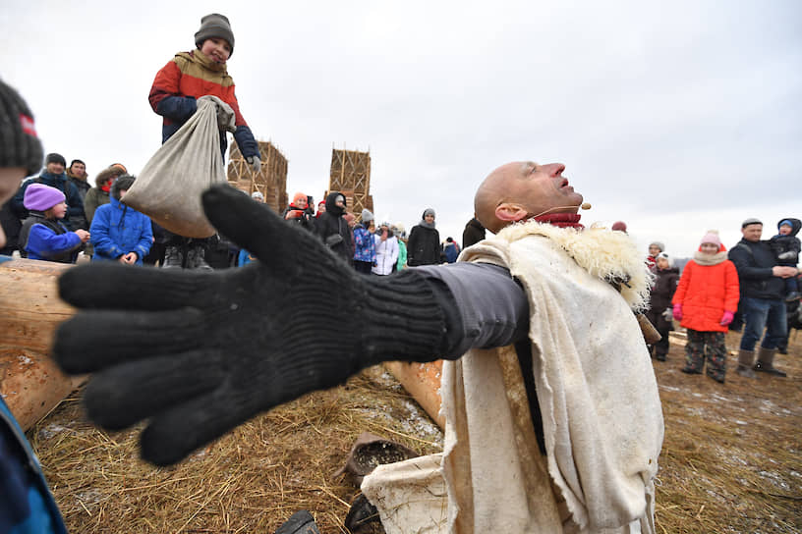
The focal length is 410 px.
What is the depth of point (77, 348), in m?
0.503
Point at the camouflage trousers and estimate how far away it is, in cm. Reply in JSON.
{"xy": [707, 350], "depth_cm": 304.9}
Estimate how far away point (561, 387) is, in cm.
73.4
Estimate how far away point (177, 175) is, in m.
1.204
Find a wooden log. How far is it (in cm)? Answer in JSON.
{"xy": [422, 385], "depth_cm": 190.1}
